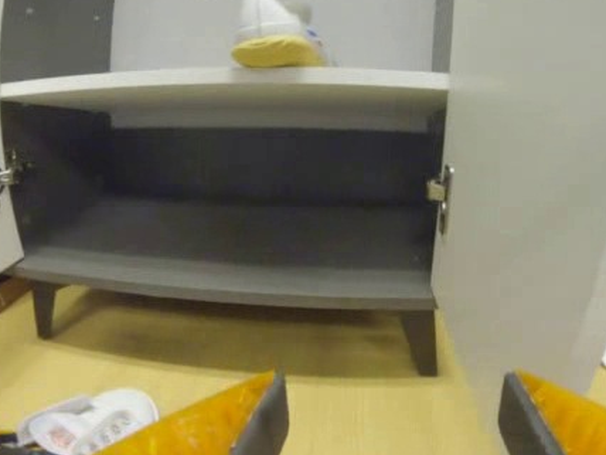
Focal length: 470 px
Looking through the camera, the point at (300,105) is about 51.2 cm away.
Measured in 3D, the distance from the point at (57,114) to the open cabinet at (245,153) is 26.4 cm.
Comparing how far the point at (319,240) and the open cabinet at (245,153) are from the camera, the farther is the open cabinet at (245,153).
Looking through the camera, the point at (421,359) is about 41.9 cm away.
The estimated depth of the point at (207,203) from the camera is 58.9 cm.
